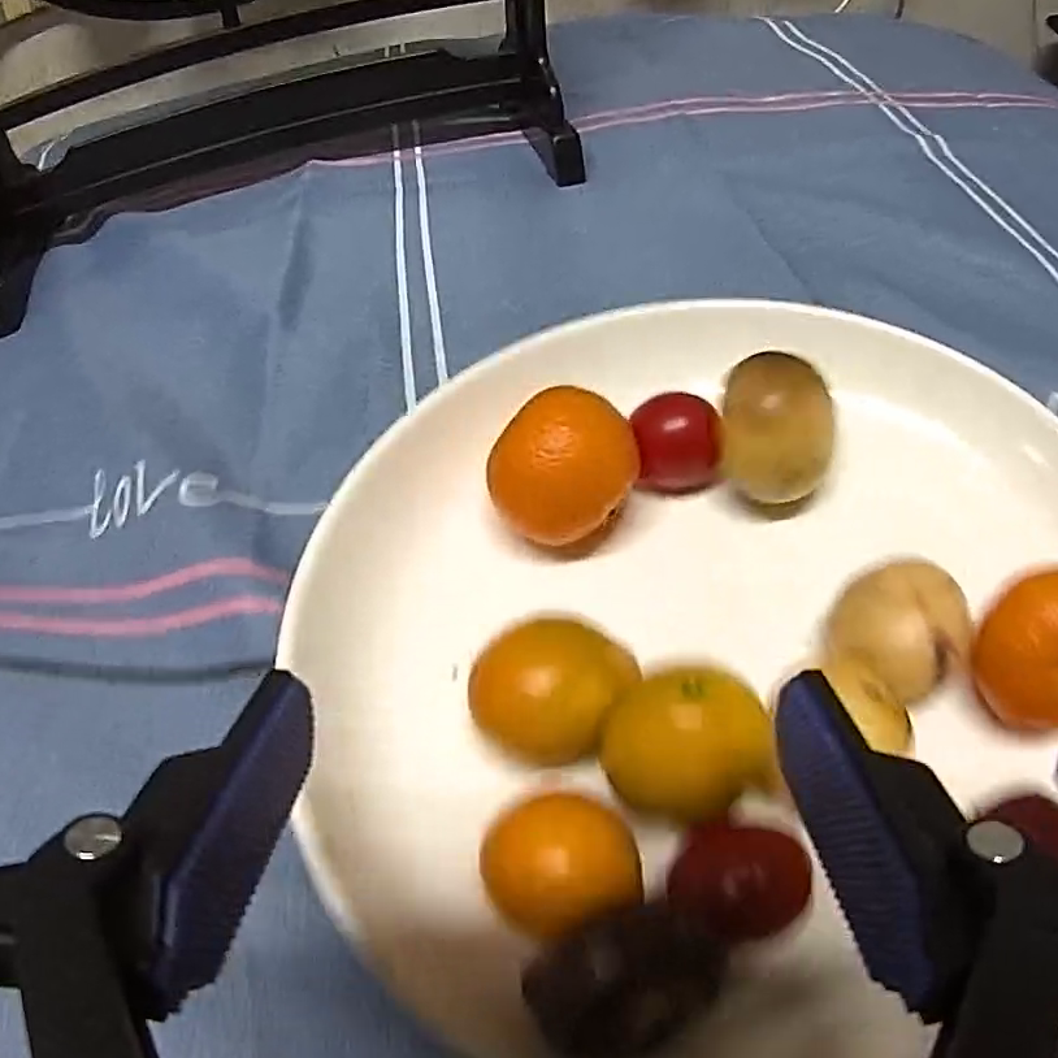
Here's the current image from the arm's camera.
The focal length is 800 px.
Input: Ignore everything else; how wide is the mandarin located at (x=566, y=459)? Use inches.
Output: about 1.7 in
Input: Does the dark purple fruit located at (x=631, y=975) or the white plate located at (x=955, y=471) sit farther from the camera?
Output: the white plate
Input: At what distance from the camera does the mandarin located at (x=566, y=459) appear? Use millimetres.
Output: about 215 mm
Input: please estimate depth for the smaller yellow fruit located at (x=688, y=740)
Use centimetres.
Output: about 15.7 cm
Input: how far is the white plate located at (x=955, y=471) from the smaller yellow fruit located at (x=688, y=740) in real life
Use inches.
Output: about 6.0 in
